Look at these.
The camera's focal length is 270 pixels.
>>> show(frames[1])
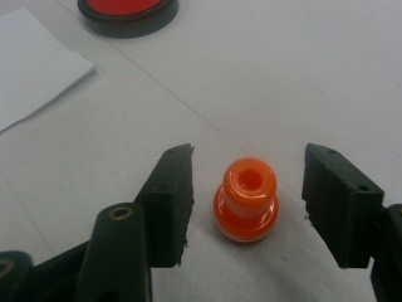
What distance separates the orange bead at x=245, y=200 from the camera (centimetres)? 8.7
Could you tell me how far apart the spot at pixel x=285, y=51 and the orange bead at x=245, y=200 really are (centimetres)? 12.4
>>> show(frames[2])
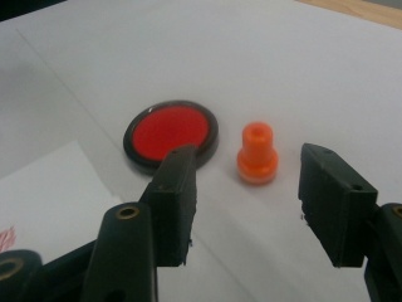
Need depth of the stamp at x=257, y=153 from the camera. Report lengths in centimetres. 16.5
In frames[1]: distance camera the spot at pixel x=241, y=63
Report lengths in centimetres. 16.9
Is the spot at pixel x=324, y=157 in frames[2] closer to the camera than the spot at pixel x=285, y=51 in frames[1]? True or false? True.
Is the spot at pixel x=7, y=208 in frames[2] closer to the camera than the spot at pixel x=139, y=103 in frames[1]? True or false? False.
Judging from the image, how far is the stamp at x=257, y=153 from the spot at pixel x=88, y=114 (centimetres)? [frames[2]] 16.3
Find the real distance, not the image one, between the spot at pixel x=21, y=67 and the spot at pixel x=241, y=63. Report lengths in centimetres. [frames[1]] 13.9
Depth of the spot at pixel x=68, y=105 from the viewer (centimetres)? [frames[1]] 16.2
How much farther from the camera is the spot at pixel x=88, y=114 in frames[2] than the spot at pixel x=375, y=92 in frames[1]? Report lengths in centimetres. 10.2
